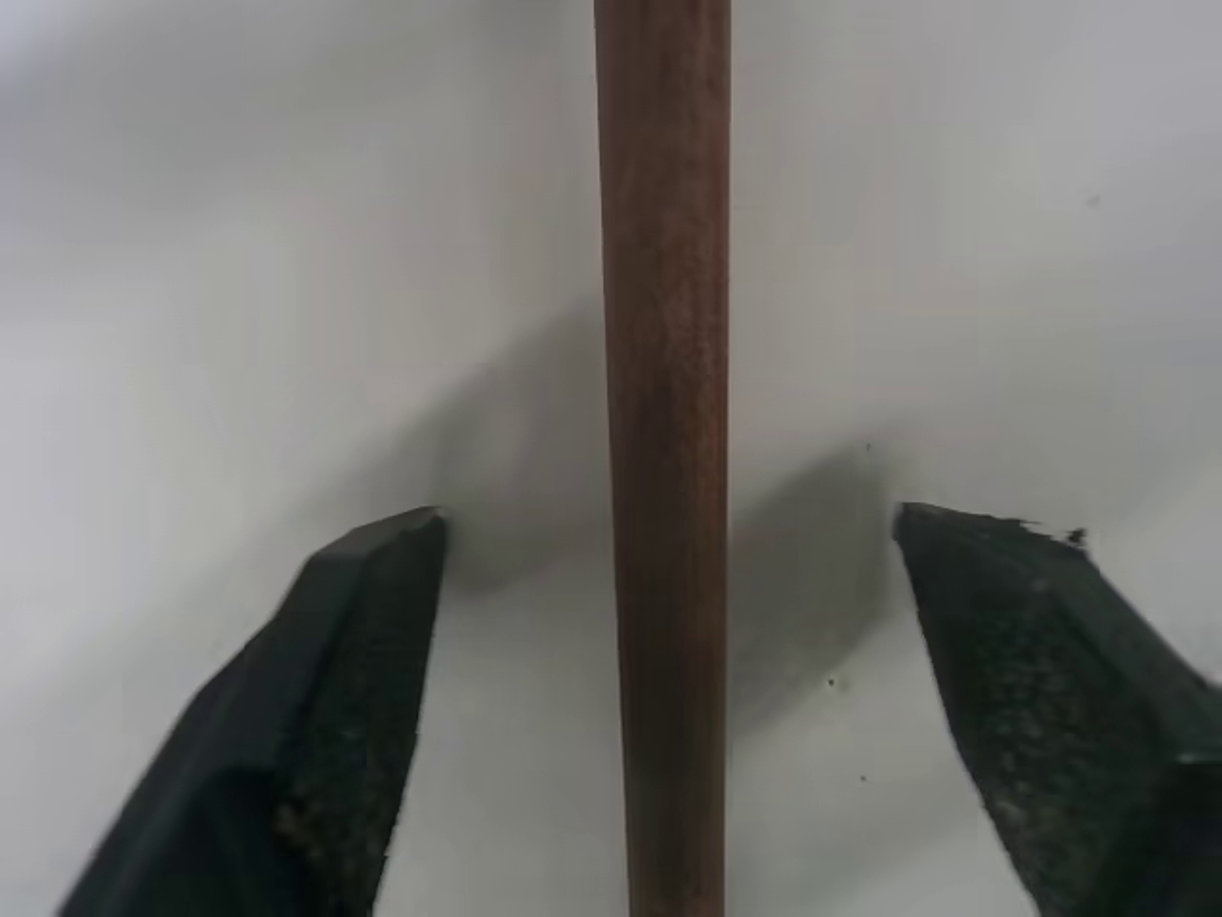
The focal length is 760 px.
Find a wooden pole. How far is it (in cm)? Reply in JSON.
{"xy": [663, 48], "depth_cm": 7.0}
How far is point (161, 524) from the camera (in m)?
0.111
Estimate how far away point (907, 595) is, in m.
0.115
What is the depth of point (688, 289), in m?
0.076
